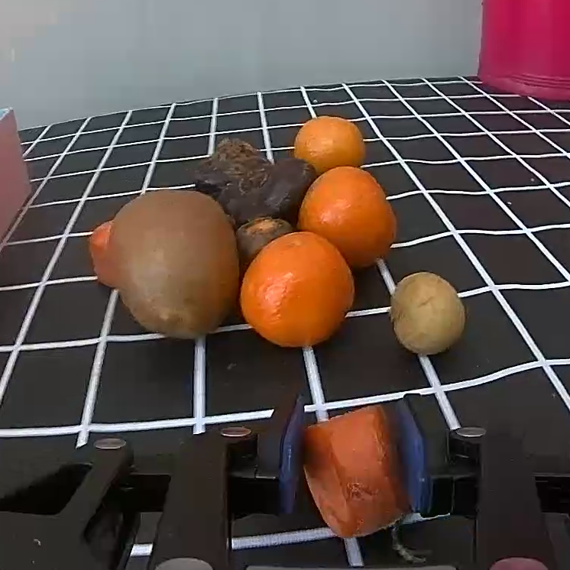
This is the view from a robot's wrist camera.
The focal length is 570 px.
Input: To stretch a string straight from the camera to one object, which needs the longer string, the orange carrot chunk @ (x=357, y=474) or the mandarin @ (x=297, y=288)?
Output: The mandarin
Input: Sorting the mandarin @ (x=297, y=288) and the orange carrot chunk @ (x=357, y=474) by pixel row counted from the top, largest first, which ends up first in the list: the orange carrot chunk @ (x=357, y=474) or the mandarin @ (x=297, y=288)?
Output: The orange carrot chunk
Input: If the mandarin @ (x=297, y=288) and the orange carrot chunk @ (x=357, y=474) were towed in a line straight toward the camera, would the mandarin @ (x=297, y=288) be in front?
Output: No
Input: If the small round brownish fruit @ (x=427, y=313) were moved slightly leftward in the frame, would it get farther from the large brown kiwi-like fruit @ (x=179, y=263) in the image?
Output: No
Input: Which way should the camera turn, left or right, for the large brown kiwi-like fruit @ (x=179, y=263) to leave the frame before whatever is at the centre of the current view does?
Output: Right
